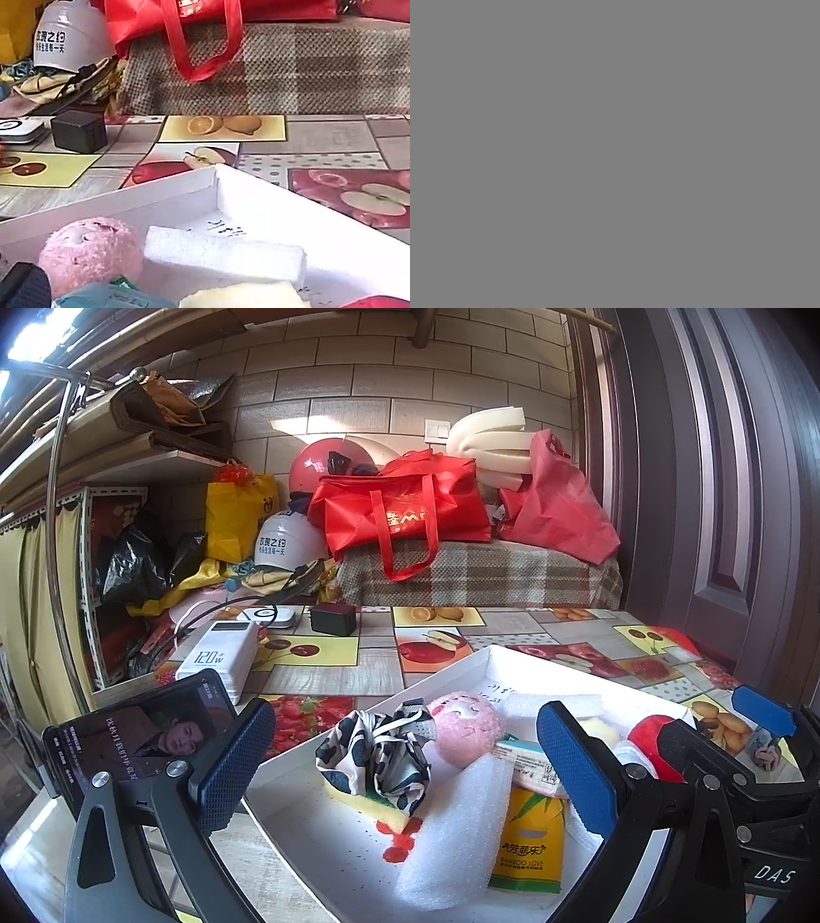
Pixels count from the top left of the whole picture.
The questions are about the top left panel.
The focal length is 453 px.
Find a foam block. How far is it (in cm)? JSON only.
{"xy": [223, 254], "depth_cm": 24.1}
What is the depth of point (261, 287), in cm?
22.9
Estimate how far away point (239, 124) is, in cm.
57.3
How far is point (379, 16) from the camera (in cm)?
73.1
